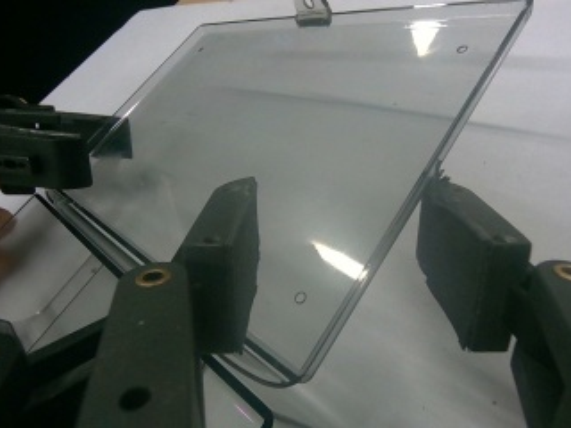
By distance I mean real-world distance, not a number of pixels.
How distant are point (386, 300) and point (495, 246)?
0.06 m

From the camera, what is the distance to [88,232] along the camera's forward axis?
6.04 inches

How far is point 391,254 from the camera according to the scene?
0.445 ft

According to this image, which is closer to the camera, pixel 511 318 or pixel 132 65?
pixel 511 318

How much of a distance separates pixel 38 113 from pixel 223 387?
18.3cm

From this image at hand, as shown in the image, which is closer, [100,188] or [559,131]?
[559,131]

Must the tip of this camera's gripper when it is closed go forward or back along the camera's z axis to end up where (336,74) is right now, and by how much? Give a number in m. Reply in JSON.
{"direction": "forward", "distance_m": 0.058}

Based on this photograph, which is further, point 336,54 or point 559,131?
point 336,54

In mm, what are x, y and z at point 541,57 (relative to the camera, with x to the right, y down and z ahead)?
(107, -65, 154)

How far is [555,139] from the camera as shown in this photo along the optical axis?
130mm

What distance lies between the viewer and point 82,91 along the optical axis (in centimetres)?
40.8

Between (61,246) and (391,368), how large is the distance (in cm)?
21.3

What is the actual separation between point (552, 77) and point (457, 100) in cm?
6.0

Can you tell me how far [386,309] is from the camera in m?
0.12

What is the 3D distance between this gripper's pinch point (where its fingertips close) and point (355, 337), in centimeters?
3.7

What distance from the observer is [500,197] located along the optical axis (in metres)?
0.13

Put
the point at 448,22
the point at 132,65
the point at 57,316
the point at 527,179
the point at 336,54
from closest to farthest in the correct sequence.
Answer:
the point at 527,179 → the point at 448,22 → the point at 336,54 → the point at 57,316 → the point at 132,65

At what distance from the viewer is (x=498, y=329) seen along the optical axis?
0.07 m

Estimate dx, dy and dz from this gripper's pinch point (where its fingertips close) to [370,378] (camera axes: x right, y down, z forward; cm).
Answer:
(0.9, 4.3, 0.3)

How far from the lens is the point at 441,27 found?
15.2 centimetres

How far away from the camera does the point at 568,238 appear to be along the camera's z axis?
11.0 centimetres

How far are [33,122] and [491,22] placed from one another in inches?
8.97

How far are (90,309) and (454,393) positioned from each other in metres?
0.17

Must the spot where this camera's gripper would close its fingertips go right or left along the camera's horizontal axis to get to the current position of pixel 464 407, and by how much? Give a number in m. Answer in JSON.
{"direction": "right", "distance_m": 0.031}

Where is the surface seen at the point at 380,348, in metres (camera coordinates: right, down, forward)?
(0.030, 0.042, 0.119)

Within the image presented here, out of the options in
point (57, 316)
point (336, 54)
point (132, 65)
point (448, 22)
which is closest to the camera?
point (448, 22)

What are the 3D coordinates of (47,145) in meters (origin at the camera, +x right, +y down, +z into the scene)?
(-0.101, -0.029, 0.171)
